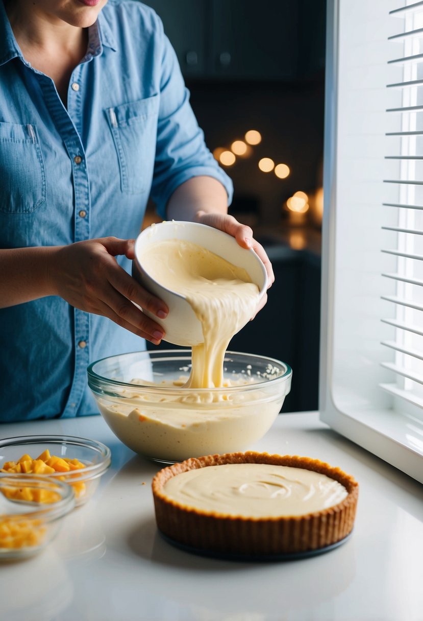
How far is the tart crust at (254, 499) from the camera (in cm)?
74.8
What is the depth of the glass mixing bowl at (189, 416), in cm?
99.5
